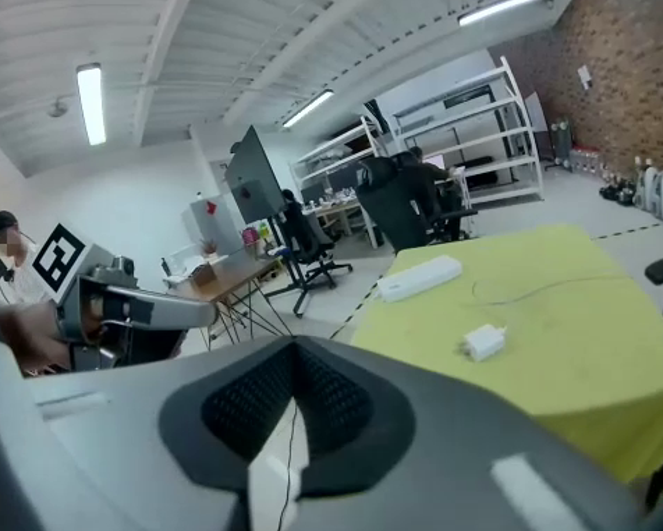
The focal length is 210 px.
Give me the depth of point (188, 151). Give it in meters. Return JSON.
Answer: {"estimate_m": 2.532}
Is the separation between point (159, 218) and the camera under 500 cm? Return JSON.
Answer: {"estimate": true}
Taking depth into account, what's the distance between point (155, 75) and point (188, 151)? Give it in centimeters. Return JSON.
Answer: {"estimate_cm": 166.2}
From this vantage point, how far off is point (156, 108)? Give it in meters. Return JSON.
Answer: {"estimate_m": 1.642}
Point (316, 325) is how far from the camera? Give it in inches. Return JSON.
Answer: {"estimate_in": 71.1}
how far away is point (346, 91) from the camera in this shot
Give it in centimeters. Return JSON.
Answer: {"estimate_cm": 323.3}
